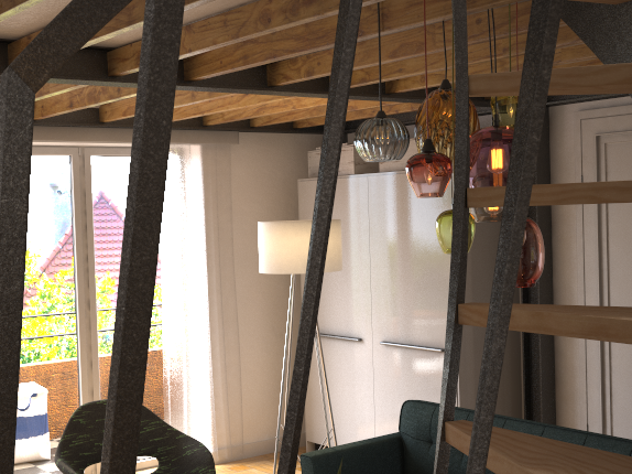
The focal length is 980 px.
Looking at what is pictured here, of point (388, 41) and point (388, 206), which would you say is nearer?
point (388, 41)

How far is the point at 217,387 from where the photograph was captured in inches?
269

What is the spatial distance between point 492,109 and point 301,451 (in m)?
4.49

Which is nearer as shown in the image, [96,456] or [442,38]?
[442,38]

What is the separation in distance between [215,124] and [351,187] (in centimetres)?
102

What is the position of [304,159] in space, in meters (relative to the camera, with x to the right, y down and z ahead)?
(-0.09, -0.59, 7.38)

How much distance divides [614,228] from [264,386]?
277 centimetres

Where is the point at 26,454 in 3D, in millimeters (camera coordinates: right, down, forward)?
(-1878, 1414, 6223)

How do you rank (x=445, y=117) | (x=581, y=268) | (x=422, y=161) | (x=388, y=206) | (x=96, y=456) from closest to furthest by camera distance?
(x=422, y=161) → (x=445, y=117) → (x=96, y=456) → (x=581, y=268) → (x=388, y=206)

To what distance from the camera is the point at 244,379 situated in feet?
23.1

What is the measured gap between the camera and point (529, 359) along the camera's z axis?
612cm

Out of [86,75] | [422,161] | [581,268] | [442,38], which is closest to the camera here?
[422,161]

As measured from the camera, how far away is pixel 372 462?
16.1ft

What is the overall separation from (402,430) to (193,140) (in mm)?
2638

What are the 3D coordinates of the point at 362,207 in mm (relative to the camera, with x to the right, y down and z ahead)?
(308, -194, 6529)

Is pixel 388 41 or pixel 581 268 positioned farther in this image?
pixel 581 268

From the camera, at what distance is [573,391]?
19.7ft

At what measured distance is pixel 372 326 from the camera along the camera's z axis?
6501mm

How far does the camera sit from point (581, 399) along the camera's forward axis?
5912mm

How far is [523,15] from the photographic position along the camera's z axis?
3566 mm

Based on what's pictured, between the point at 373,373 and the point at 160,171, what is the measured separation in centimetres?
558

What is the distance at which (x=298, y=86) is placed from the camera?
193 inches

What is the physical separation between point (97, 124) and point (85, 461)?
2340 mm
